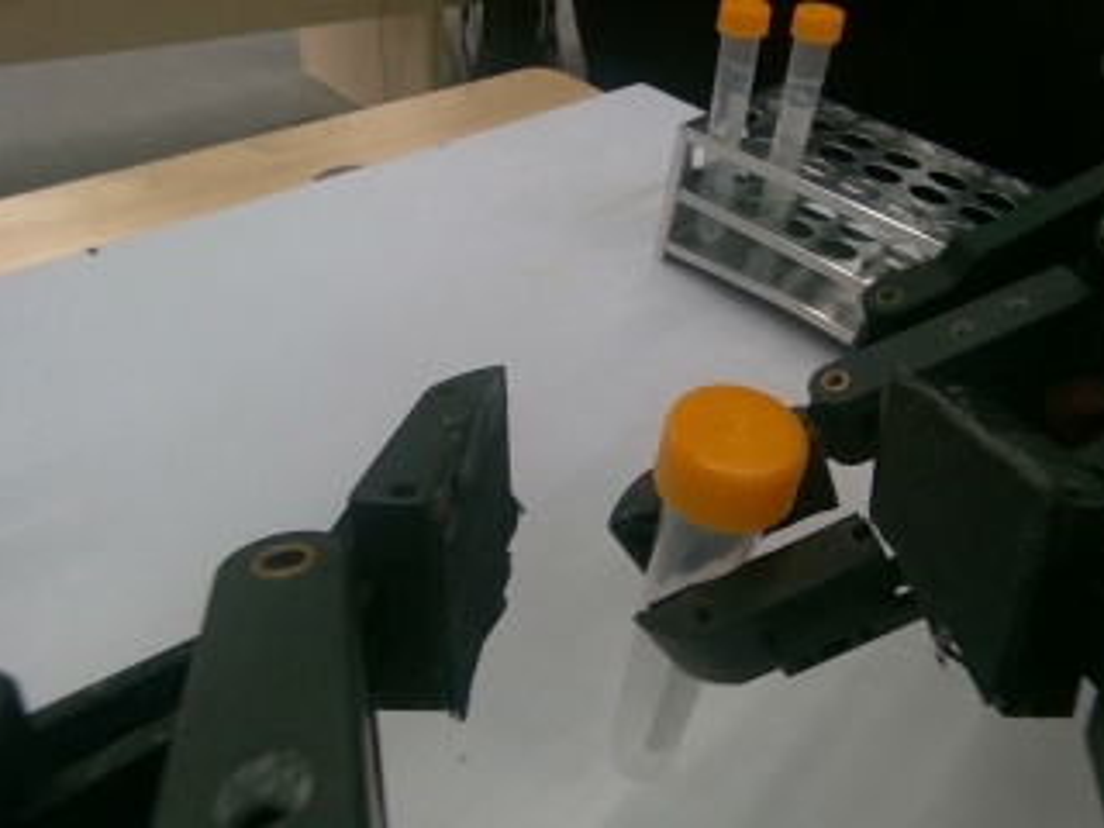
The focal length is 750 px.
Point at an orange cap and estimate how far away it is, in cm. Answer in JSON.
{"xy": [736, 446], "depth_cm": 10.6}
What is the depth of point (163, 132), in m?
1.780
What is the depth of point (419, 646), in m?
0.076
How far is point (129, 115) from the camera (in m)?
1.820
